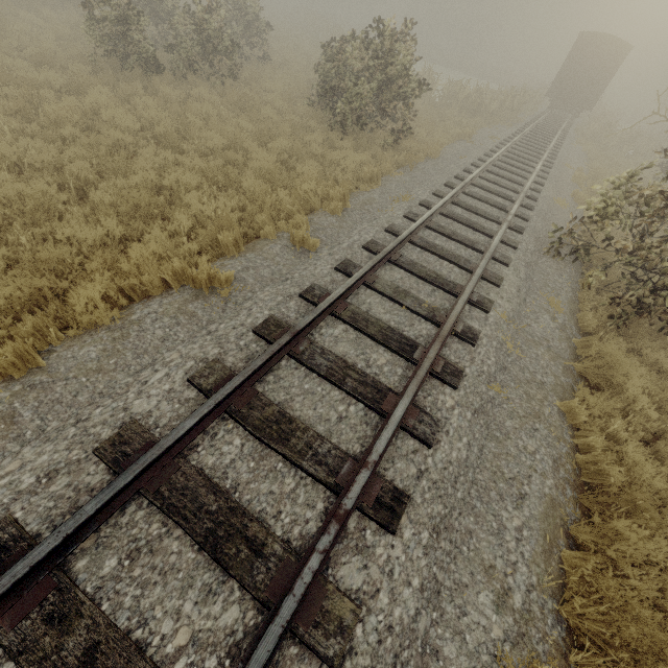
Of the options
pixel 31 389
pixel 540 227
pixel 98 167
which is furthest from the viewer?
pixel 540 227

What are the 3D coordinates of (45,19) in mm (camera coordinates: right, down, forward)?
(-12441, -13566, 14398)

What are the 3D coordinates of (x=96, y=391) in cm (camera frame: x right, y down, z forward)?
(-242, 59, 340)

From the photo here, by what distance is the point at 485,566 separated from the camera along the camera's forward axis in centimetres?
306

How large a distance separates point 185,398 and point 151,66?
13771 millimetres

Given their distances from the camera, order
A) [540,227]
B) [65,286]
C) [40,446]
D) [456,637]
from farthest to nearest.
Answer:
[540,227]
[65,286]
[40,446]
[456,637]

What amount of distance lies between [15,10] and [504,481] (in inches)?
915

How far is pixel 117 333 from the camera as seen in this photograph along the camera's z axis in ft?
12.9

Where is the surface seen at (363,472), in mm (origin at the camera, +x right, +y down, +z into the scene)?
(269, 1251, 3021)

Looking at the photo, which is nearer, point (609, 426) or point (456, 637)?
point (456, 637)

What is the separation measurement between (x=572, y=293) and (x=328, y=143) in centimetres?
849

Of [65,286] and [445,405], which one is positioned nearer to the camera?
[445,405]

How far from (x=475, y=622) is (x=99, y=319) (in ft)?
16.0

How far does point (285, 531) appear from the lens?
277 centimetres

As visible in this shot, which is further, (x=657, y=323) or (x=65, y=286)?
(x=657, y=323)

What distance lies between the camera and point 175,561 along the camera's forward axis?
2490mm

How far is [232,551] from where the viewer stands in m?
2.56

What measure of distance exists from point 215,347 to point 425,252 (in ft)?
14.9

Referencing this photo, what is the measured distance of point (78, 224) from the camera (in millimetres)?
5422

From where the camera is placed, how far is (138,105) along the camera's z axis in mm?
9914

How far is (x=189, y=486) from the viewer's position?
2799 mm
